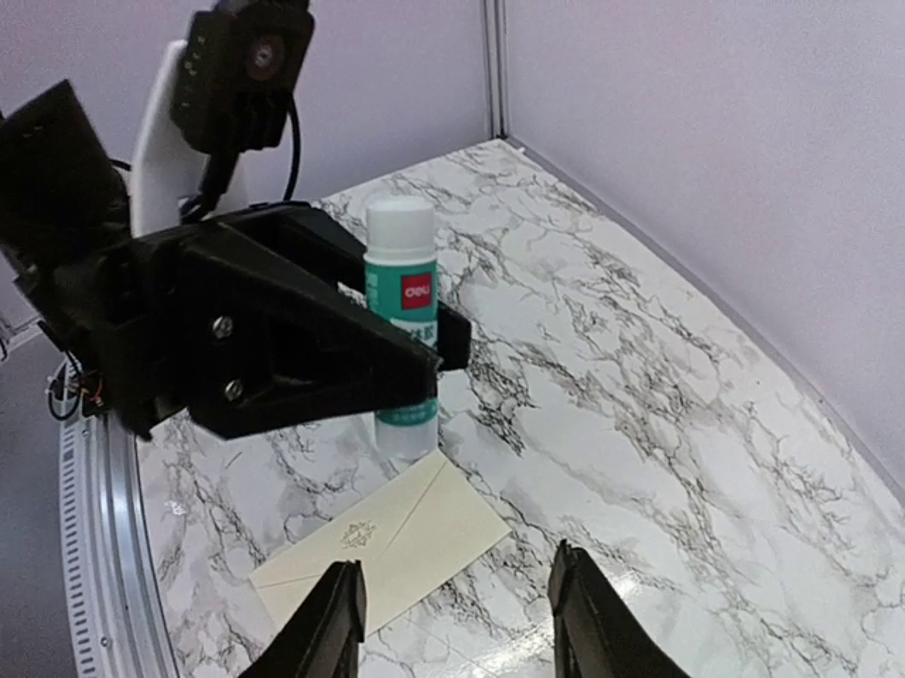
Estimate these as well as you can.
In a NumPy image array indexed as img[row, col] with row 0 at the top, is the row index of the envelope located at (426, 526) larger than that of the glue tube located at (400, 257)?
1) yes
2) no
1
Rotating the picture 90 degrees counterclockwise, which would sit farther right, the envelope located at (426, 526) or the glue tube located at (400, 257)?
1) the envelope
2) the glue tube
1
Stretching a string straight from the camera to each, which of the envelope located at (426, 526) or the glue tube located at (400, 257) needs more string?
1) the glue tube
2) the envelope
2
